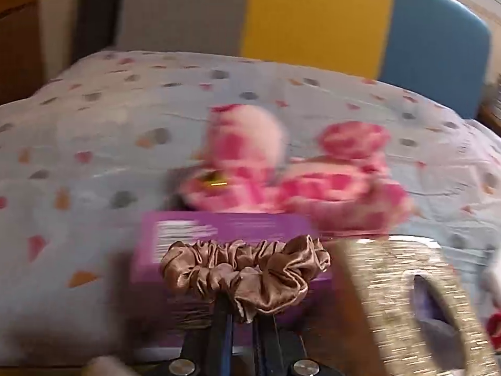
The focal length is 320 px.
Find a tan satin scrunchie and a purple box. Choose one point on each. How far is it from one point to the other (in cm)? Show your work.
Tan satin scrunchie: pixel (267, 277), depth ~ 11.7 cm
Purple box: pixel (159, 311), depth ~ 19.8 cm
Gap across the image ~ 7.3 cm
Depth gap = 19.8 - 11.7 = 8.1 cm
Straight-line distance = sqrt(gap across the image**2 + depth gap**2) = sqrt(7.3**2 + 8.1**2) = 10.9 cm
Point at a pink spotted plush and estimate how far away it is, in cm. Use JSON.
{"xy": [241, 166], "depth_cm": 27.2}
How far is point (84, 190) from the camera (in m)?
0.361
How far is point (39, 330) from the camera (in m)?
0.236
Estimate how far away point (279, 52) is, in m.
0.773
